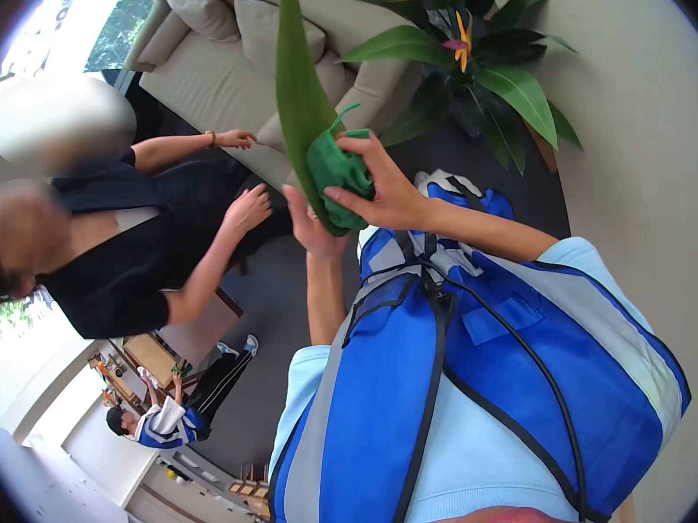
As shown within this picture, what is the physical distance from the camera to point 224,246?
568mm

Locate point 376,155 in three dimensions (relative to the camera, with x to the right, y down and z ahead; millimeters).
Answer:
(30, -119, 282)

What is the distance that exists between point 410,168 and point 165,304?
147.7 cm

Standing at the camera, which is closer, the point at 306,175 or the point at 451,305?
the point at 451,305

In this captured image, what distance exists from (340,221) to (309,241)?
0.050m

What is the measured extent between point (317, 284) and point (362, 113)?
1.794ft

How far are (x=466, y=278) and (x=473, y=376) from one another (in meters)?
0.159

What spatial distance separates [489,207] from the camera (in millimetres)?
413

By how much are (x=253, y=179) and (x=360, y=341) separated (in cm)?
100.9

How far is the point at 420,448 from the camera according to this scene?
149 millimetres

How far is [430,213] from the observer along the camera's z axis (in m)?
0.325

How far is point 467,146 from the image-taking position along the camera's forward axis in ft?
4.017

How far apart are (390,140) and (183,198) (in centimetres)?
52.2

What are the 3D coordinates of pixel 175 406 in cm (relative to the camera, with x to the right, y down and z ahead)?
(-122.0, 99.5, 136.9)

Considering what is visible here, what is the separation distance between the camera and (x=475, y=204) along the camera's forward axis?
1.448ft

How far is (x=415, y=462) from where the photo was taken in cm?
14.2

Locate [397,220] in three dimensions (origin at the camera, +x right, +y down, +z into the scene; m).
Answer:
(0.059, -0.050, 0.317)

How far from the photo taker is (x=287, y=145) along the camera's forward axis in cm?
26.6

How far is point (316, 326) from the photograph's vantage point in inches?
16.93
